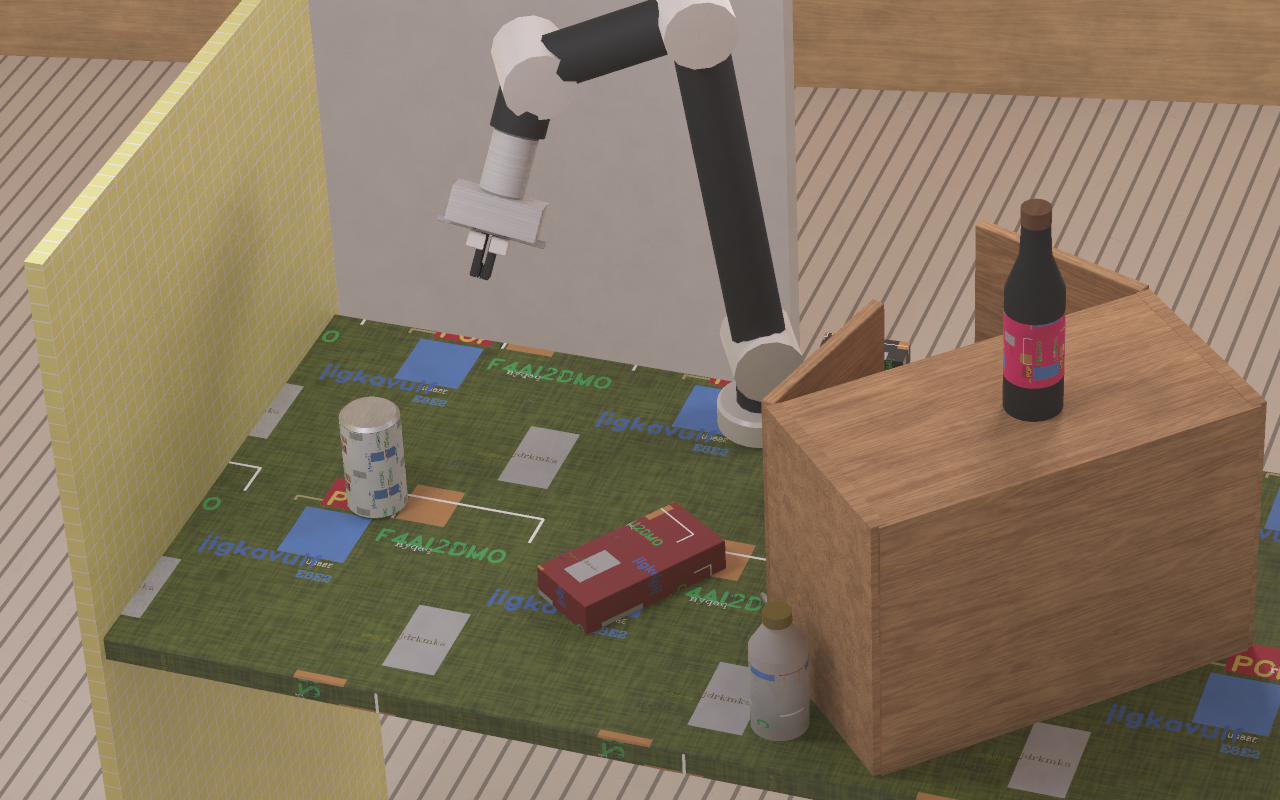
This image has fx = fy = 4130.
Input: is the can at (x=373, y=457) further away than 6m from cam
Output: No
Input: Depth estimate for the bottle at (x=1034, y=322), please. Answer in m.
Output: 3.98m
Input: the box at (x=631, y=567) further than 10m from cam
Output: No
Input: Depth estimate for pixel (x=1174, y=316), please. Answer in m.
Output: 4.18m
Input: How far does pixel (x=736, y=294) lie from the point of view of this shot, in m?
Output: 4.45m
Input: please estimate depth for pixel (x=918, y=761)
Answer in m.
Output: 4.11m
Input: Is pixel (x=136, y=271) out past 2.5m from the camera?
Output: Yes
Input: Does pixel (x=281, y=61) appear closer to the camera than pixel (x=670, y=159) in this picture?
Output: Yes
